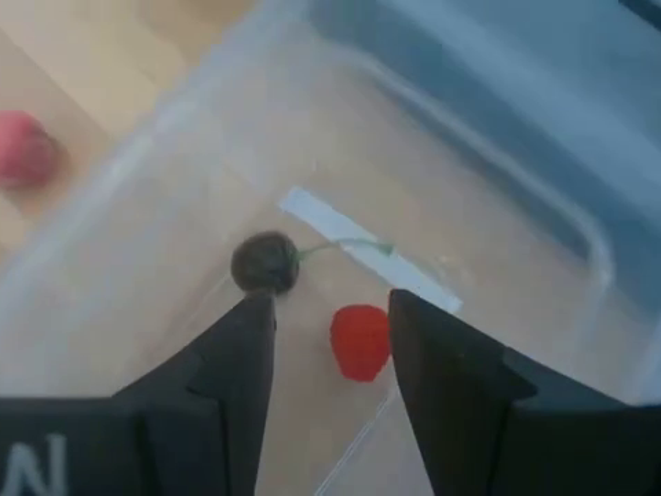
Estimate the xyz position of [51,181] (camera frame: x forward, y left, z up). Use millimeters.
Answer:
(171, 113, 27)

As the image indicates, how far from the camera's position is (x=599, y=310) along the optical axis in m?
0.194

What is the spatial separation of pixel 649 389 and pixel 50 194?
0.251 m

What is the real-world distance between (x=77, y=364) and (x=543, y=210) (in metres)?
0.198

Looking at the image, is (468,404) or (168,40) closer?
(468,404)

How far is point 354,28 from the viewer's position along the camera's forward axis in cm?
20.7

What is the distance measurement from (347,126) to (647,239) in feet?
0.454

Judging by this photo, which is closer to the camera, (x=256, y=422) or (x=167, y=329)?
(x=256, y=422)

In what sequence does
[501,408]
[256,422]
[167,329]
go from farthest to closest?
1. [167,329]
2. [256,422]
3. [501,408]

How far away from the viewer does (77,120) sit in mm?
178

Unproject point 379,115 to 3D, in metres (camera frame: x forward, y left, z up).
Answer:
(0.200, -0.021, 0.059)

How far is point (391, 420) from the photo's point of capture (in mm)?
169

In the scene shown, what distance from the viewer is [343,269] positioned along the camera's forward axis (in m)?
0.180

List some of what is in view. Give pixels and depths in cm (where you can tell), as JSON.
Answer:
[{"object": "clear tupperware", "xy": [426, 207]}, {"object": "dark berry", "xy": [265, 262], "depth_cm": 16.7}]

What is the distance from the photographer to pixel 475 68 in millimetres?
205

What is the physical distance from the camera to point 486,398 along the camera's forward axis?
2.60 inches

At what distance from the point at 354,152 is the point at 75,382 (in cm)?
14.2

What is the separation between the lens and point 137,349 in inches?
6.32
